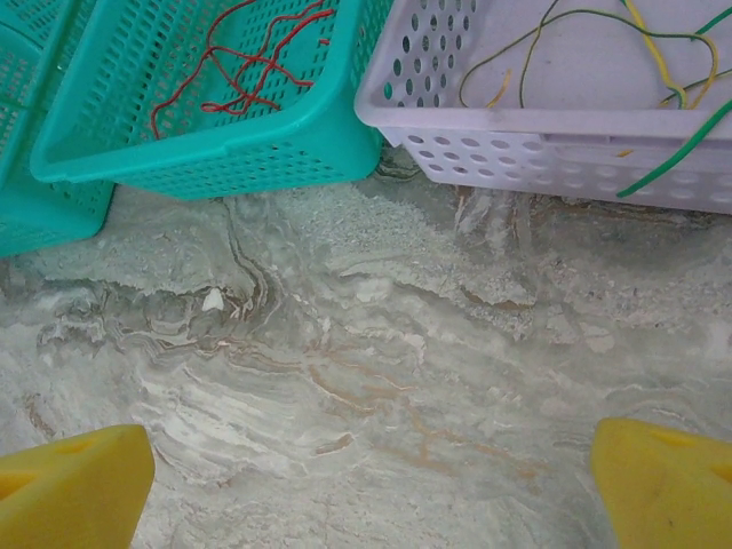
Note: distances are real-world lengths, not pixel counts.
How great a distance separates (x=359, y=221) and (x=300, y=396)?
0.118 metres

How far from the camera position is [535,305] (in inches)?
8.91

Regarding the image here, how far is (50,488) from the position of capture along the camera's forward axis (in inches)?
2.64

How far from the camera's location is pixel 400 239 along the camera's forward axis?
10.89 inches

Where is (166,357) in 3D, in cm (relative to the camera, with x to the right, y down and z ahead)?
(-15.2, 6.2, 33.6)

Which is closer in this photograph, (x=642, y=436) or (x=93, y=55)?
(x=642, y=436)

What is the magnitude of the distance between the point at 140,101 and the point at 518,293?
13.27 inches

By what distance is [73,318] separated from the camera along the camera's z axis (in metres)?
0.408

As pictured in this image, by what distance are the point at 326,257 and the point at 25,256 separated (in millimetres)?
402

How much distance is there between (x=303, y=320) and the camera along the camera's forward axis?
290 millimetres

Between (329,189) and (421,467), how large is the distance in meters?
0.191

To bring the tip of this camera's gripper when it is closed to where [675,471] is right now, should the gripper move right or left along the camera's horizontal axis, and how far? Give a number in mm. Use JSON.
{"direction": "right", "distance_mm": 48}

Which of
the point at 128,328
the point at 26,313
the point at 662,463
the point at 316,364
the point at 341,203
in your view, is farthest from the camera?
the point at 26,313

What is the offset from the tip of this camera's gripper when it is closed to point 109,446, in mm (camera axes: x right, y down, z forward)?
(-49, -4, -12)

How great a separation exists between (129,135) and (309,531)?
12.70 inches

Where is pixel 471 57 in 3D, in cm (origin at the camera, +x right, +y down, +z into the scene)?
(6.9, -14.4, 29.4)

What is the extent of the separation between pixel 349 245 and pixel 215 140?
10.8 centimetres

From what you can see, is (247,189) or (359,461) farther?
(247,189)

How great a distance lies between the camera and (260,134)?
0.206 meters

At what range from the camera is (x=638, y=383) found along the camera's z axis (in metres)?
0.195

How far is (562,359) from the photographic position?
0.212 m

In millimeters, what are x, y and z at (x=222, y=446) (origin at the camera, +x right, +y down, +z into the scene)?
(-93, 110, 285)

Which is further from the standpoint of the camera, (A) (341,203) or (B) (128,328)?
(B) (128,328)

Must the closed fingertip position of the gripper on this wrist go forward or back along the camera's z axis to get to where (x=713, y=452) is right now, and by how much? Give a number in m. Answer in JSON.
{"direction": "back", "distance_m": 0.019}

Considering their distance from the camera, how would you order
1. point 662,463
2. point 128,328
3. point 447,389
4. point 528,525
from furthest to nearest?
1. point 128,328
2. point 447,389
3. point 528,525
4. point 662,463

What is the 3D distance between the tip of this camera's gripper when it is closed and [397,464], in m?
0.152

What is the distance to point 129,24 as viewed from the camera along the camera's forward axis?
0.368 m
